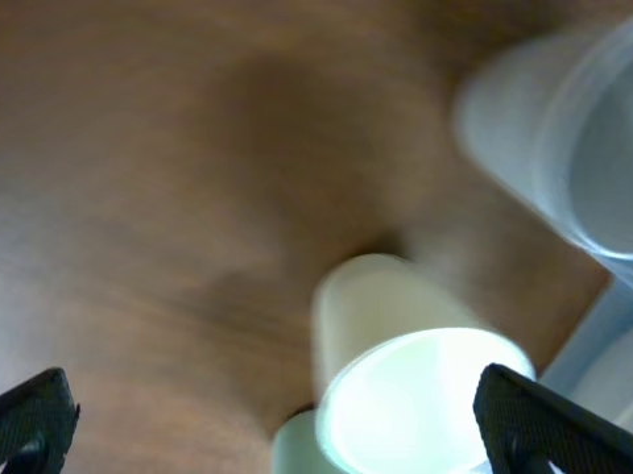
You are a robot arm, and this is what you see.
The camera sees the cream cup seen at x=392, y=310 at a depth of 16.7 centimeters.
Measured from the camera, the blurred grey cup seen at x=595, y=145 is 19.5 centimeters away.
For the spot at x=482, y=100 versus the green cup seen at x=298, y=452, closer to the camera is the spot at x=482, y=100.
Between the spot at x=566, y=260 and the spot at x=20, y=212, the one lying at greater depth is the spot at x=566, y=260.
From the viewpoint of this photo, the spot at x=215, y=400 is 25.2 centimeters away.
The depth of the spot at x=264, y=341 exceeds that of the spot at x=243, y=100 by 5.2 centimeters.
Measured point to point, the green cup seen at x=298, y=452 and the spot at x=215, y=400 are 5.7 centimeters apart.
